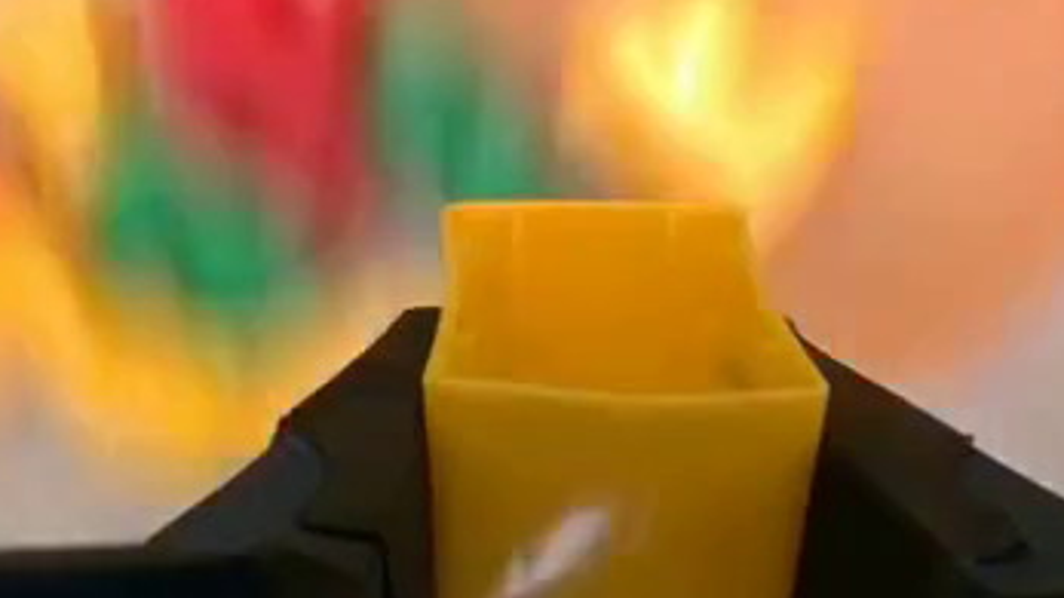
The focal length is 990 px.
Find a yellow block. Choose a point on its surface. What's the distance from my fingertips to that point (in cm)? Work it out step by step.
Where the fingertips would meet: pixel (609, 348), depth: about 10.9 cm
Yellow block: pixel (623, 437), depth: about 7.3 cm
Forward = object depth - fingertip depth = 7.3 - 10.9 = -3.6 cm
Right of the fingertips: about -0.2 cm
Down from the fingertips: about 0.0 cm
Straight-line distance = sqrt(forward^2 + right^2 + down^2) = sqrt((-3.6)^2 + (-0.2)^2 + 0.0^2) = 3.6 cm
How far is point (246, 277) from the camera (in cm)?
26.9
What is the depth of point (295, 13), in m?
0.28
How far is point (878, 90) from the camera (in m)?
0.28
